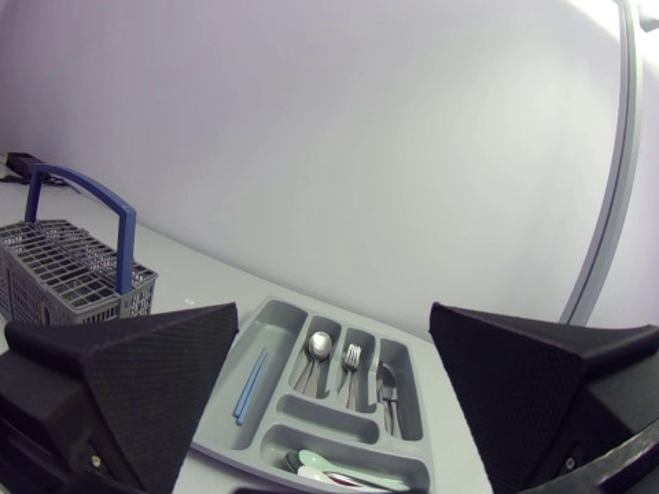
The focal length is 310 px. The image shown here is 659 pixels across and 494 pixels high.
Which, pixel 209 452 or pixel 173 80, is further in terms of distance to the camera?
pixel 173 80

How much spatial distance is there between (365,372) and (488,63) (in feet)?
2.635

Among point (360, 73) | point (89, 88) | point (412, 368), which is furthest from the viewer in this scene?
point (89, 88)

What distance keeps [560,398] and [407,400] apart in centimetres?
43.8

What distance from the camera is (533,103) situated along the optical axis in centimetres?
65.9

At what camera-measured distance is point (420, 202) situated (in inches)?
29.38

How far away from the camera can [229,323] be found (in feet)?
0.334

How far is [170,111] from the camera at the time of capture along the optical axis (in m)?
0.755

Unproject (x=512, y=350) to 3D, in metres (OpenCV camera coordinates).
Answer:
(0.043, 0.025, 0.062)

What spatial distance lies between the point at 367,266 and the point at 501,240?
371 millimetres

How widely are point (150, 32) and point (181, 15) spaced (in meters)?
0.126

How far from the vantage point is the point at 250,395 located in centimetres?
36.7

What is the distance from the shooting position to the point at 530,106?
66.2 centimetres

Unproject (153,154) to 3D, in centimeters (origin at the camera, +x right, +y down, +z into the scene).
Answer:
(-52.1, -26.5, 78.4)

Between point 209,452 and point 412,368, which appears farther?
point 412,368

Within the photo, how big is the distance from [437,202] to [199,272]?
600mm

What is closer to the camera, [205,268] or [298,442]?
[298,442]

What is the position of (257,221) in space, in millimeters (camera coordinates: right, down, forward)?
(-187, -65, 792)

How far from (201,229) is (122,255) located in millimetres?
570

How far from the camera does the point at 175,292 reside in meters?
0.550

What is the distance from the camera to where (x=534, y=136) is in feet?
2.225

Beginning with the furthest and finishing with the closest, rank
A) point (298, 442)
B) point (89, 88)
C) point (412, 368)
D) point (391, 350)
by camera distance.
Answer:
point (89, 88)
point (391, 350)
point (412, 368)
point (298, 442)

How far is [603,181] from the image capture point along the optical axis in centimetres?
67.3
